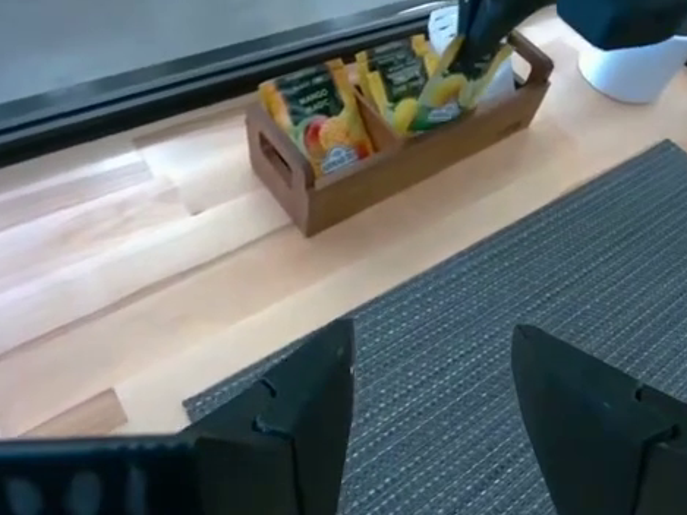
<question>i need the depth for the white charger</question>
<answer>No white charger in view</answer>
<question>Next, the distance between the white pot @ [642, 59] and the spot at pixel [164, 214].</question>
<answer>441 millimetres</answer>
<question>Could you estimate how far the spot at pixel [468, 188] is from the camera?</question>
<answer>377 millimetres</answer>
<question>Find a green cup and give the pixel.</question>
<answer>Not visible</answer>
